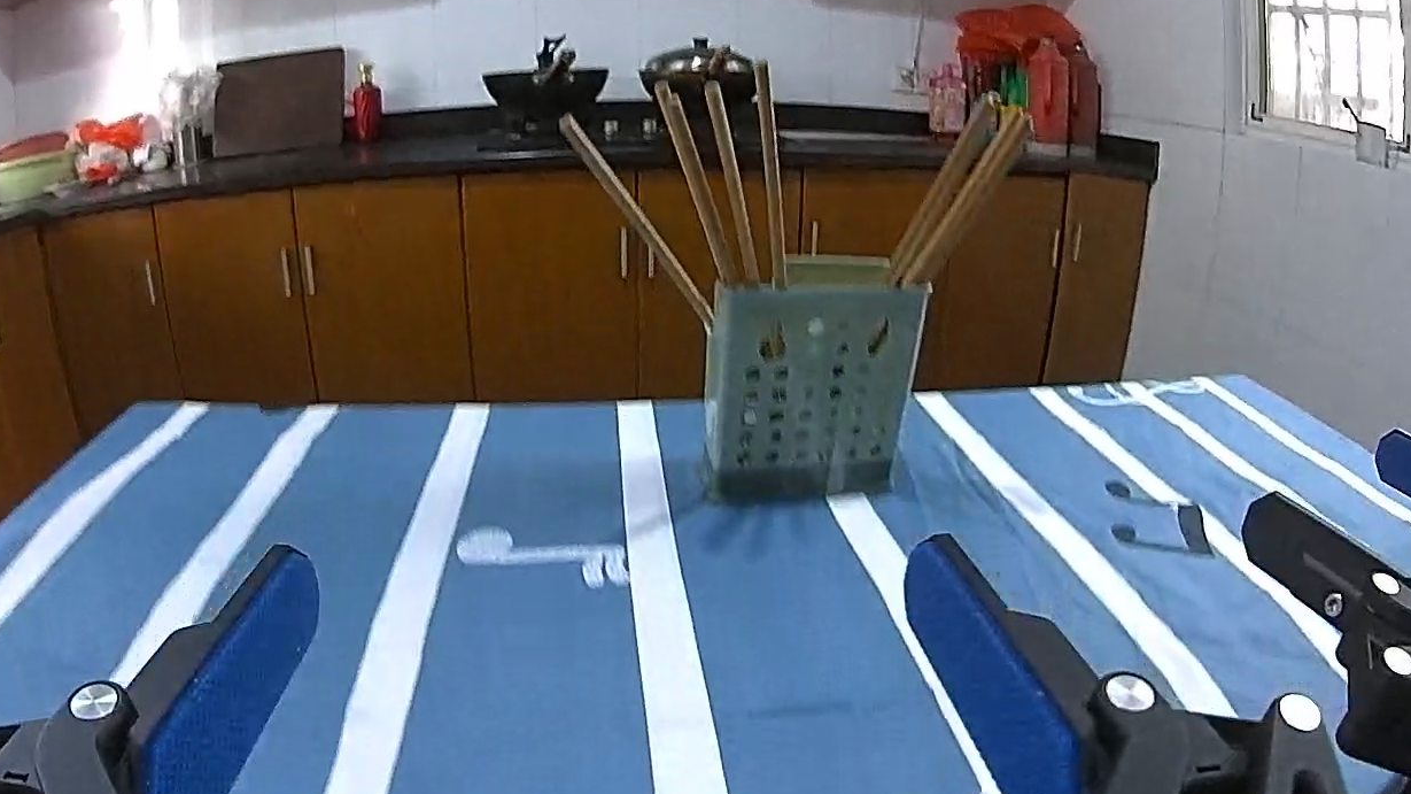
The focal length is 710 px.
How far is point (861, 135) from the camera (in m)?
2.04
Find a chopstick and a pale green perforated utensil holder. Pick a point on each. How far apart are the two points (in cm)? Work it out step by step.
Chopstick: at (1013, 128), depth: about 33.3 cm
Pale green perforated utensil holder: at (808, 371), depth: about 41.3 cm
Offset across the image: about 17.0 cm
Depth offset = 41.3 - 33.3 = 8.0 cm
Distance = sqrt(offset across the image^2 + depth offset^2) = sqrt(17.0^2 + 8.0^2) = 18.8 cm
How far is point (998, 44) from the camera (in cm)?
182.6
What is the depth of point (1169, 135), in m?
1.52
